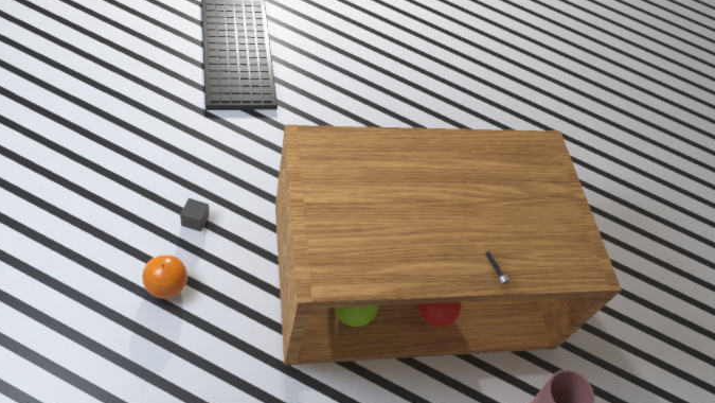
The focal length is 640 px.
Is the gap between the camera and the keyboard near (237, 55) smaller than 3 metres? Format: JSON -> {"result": true}
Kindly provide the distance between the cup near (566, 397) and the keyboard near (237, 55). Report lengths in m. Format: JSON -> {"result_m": 0.840}
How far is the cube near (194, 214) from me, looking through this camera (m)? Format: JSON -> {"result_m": 1.002}
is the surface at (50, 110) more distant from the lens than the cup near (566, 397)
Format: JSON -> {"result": true}
